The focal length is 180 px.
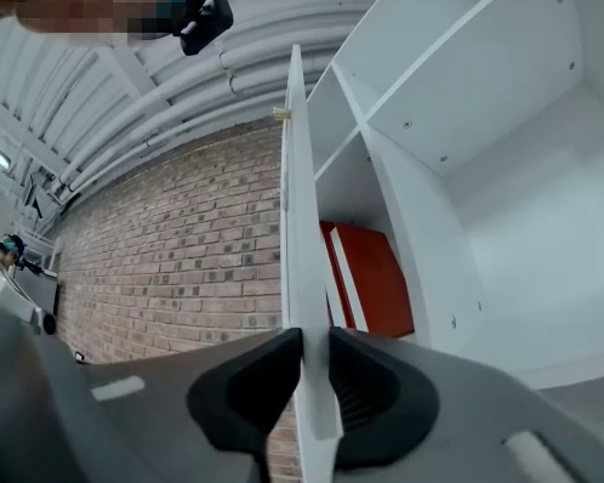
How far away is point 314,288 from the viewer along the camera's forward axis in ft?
0.380

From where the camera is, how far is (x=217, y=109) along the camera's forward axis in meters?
0.992

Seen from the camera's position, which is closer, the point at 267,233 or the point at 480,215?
the point at 480,215

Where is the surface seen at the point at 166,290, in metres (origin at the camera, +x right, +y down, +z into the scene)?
(-0.634, 0.232, 0.749)

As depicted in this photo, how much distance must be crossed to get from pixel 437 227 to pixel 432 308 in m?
0.119

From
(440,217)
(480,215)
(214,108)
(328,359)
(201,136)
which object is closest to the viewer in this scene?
(328,359)

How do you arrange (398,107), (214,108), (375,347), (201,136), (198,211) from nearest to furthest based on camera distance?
(375,347) < (398,107) < (198,211) < (214,108) < (201,136)

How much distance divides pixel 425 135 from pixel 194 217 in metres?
0.979

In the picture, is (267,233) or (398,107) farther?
(267,233)

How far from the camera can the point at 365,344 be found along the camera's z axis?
8.0 cm

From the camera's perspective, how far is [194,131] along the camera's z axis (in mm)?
1166

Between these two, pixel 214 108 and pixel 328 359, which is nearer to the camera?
pixel 328 359

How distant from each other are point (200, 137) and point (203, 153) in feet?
0.788

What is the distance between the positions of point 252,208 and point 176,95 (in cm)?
133.3

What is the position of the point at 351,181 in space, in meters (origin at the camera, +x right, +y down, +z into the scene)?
(0.095, -0.118, 0.338)

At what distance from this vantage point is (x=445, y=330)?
13.4 centimetres

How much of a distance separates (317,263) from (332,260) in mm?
260

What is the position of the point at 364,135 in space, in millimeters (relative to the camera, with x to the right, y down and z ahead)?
(85, -148, 223)

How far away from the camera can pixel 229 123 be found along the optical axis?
1.129 meters

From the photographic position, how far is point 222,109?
0.985 m

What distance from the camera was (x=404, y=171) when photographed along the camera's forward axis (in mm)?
213

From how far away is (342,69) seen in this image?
0.332m

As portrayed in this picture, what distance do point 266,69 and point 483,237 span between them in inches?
47.66
